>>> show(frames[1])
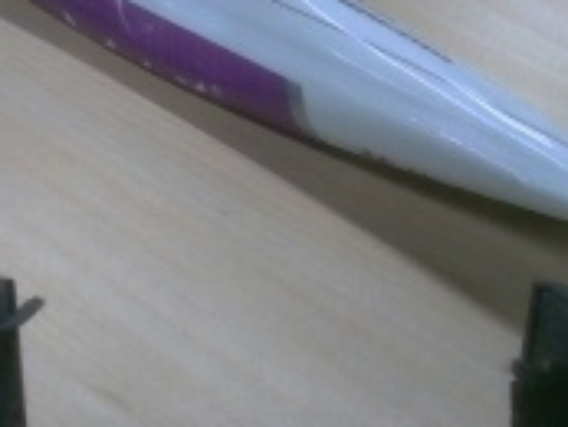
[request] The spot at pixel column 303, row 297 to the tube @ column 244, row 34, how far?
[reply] ~2.3 inches
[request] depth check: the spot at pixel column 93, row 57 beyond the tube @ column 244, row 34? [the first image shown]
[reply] Yes
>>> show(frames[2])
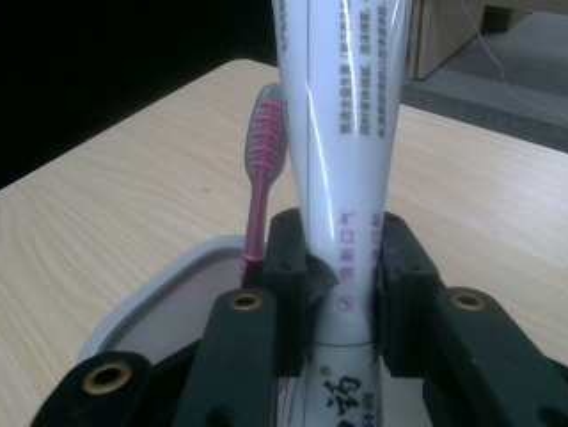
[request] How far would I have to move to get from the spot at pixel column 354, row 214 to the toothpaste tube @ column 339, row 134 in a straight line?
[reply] ~0.7 inches
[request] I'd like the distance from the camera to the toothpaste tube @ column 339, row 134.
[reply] ~3.1 inches
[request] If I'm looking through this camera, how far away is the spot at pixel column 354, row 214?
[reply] ~3.2 inches
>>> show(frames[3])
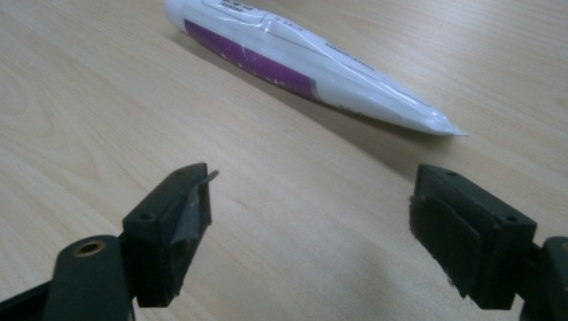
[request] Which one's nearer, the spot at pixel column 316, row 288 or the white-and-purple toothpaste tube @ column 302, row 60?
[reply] The spot at pixel column 316, row 288
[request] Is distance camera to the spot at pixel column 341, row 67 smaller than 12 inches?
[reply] Yes
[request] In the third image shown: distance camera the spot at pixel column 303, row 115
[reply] ~6.7 inches
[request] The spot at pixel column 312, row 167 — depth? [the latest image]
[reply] ~6.0 inches
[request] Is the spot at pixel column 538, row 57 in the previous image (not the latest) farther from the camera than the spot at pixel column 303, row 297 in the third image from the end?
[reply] Yes
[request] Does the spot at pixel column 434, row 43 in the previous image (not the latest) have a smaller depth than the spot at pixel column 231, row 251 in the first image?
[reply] No
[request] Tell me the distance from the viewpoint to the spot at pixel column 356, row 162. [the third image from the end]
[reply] ~6.7 inches
